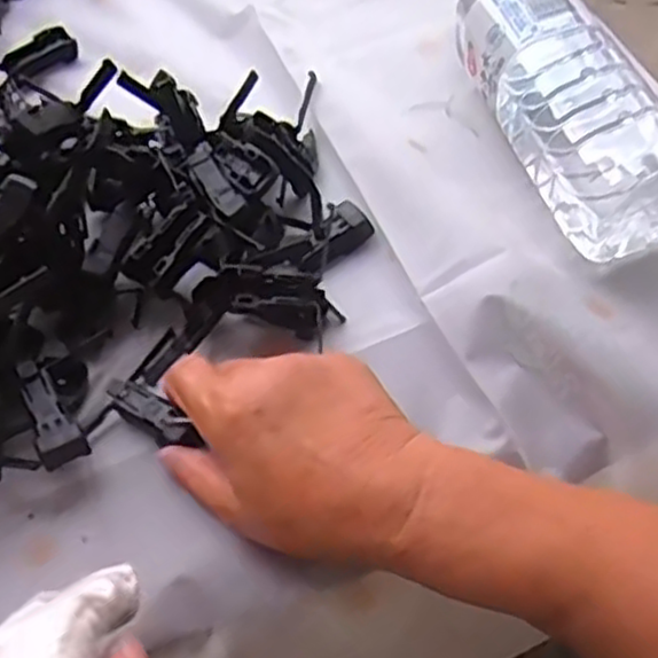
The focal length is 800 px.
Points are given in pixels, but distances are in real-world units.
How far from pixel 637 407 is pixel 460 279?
101 millimetres

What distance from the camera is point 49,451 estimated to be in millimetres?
350

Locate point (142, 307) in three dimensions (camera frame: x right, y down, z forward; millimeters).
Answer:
(-91, -10, 401)

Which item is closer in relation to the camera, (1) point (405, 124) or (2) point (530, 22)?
(2) point (530, 22)

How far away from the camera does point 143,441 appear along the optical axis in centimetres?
37.3

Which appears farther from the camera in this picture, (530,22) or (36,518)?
(530,22)

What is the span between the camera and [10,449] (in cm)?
36.2

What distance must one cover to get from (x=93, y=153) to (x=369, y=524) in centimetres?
23.0

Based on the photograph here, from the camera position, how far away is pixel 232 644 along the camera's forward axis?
32.4 centimetres

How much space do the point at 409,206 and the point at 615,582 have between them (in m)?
0.21

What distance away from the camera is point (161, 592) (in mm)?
327

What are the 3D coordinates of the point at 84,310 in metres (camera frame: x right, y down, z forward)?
(-0.120, -0.009, 0.406)

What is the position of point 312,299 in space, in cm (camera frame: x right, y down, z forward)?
(-0.8, -1.3, 38.2)

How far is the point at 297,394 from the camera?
1.014 ft

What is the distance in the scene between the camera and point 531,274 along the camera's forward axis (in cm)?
37.5

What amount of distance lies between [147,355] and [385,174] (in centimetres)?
15.4

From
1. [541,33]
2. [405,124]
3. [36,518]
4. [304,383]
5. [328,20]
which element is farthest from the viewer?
[328,20]

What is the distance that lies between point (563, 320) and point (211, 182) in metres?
0.18

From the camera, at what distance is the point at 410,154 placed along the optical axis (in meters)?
0.44

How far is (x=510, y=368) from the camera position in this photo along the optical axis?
36.0 centimetres

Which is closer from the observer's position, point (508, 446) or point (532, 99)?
point (508, 446)

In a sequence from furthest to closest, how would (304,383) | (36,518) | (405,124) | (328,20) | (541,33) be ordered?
1. (328,20)
2. (405,124)
3. (541,33)
4. (36,518)
5. (304,383)

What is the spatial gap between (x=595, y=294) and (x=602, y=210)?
0.128ft
